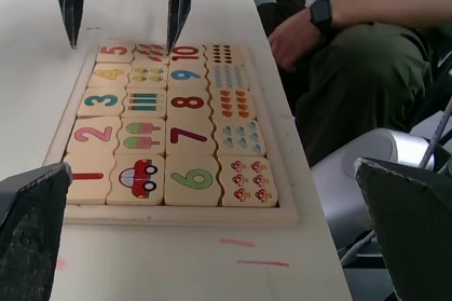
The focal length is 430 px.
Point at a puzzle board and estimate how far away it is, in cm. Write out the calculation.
Pixel: (166, 137)
Edge pixels: (58, 131), (273, 134)
Size in the image = sqrt((273 - 58)^2 + (134 - 131)^2) = 215 px
True size: about 13.0 cm
Depth = focal length * true size / size in the image = 430 * 13.0 / 215 = 26.0 cm
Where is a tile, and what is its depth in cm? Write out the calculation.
Pixel: (192, 185)
Edge pixels: (165, 180), (216, 180)
Size in the image = 216 - 165 = 51 px
True size: about 2.6 cm
Depth = focal length * true size / size in the image = 430 * 2.6 / 51 = 21.9 cm
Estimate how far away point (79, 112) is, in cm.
26.9
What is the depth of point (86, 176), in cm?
22.0
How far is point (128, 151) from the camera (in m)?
0.24
